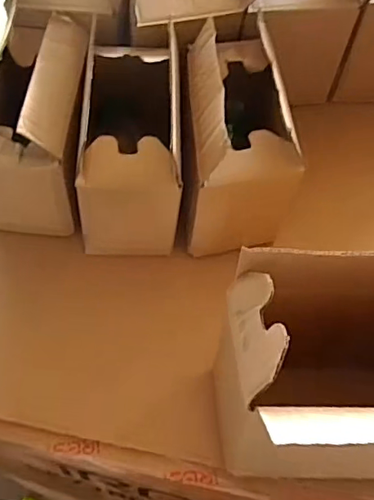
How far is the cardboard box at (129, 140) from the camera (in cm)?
56.6
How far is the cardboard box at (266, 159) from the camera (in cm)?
56.2
